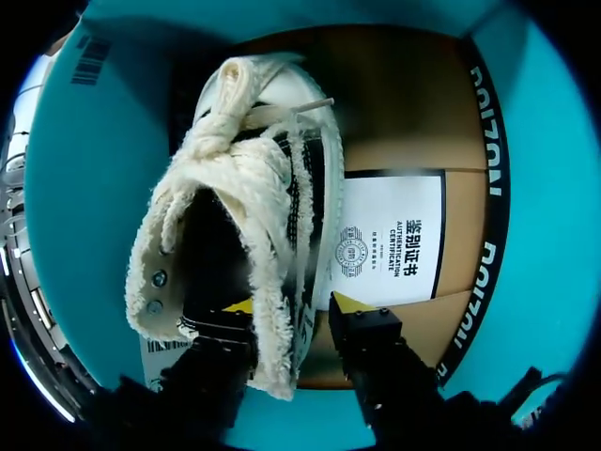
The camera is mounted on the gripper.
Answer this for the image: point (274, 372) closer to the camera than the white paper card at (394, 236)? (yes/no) yes
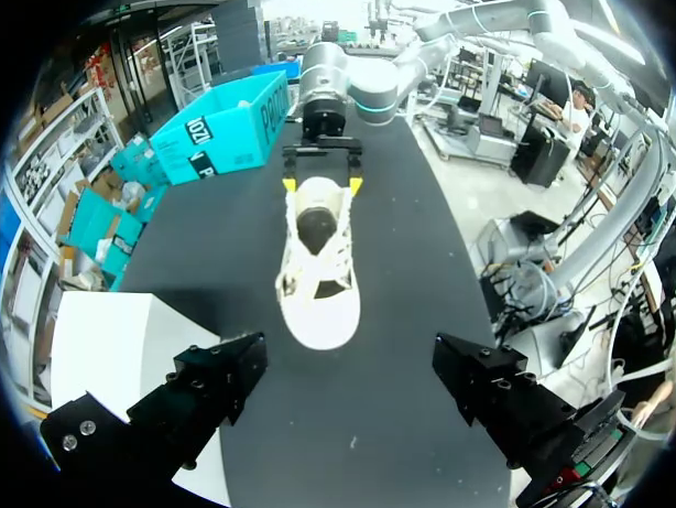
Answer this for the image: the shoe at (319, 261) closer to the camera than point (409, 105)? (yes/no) yes
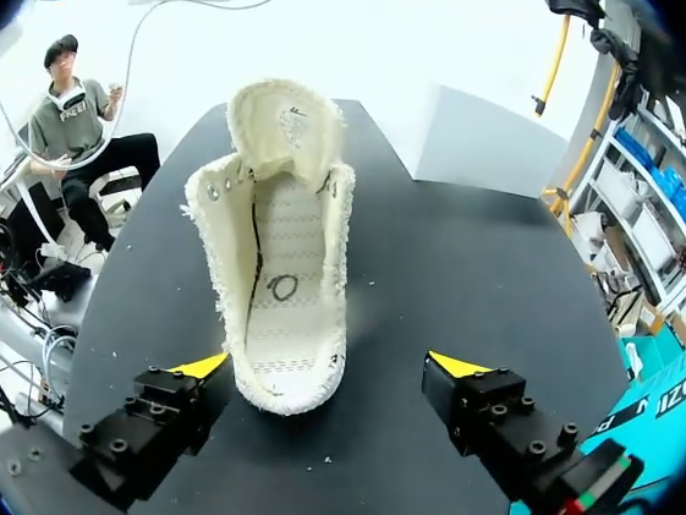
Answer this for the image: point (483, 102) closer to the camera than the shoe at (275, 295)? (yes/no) no
